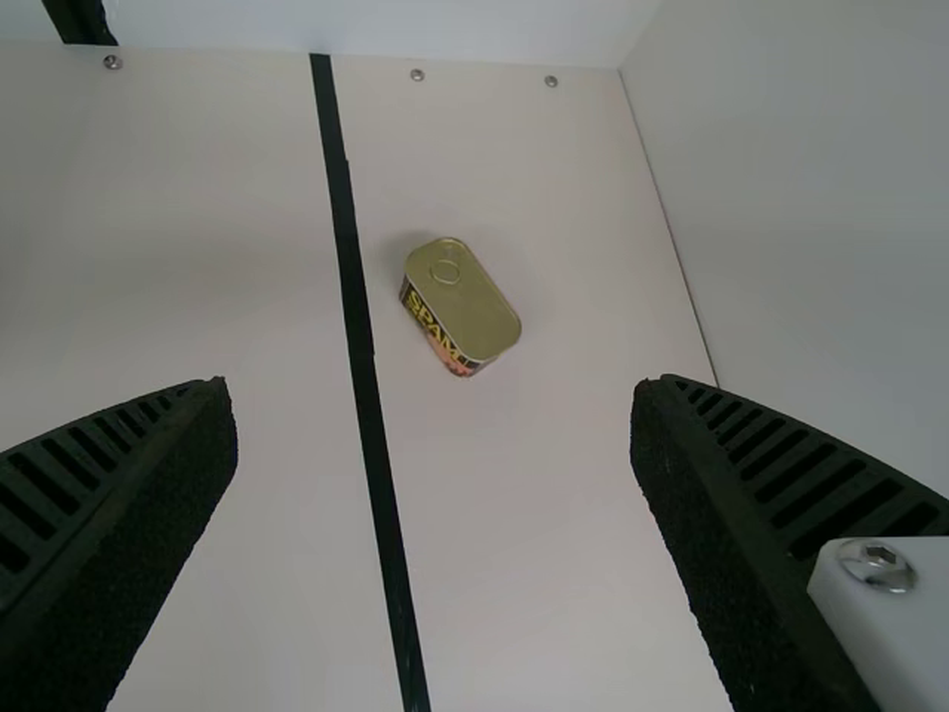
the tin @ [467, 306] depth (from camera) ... 43.3 centimeters
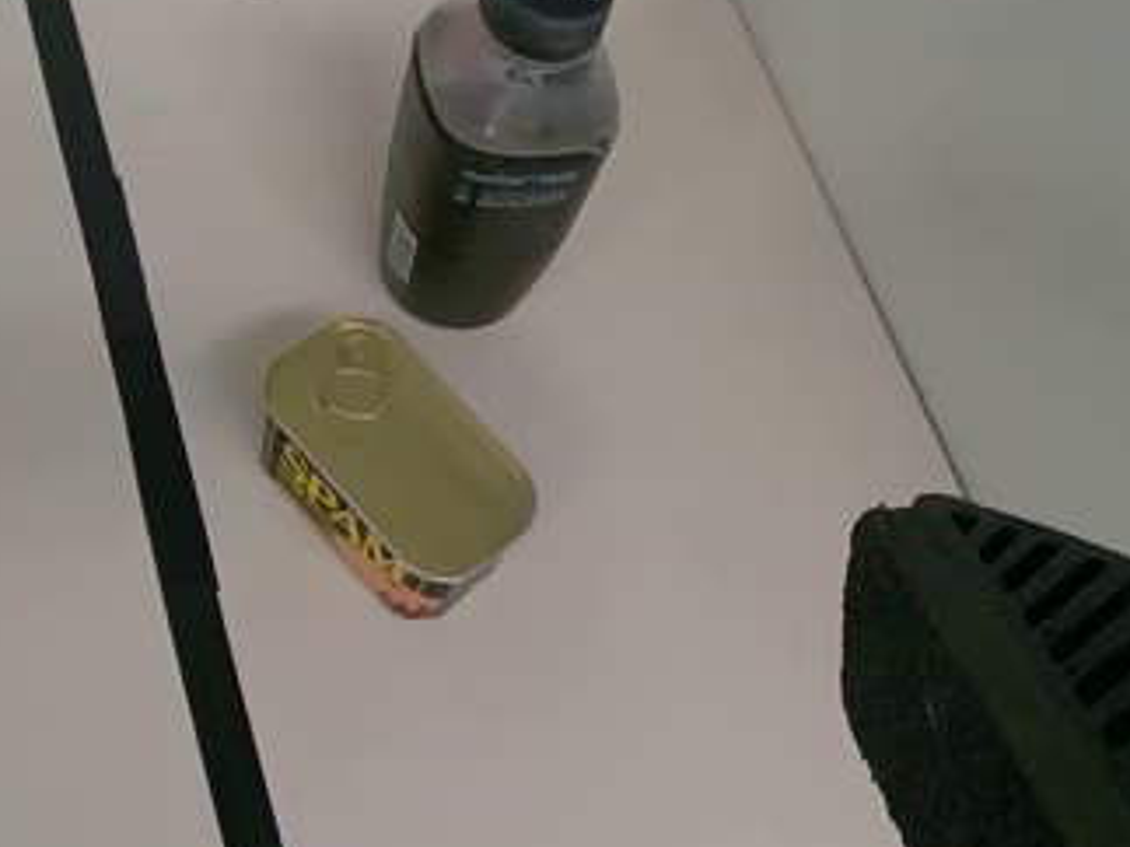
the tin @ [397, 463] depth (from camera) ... 46.4 centimeters
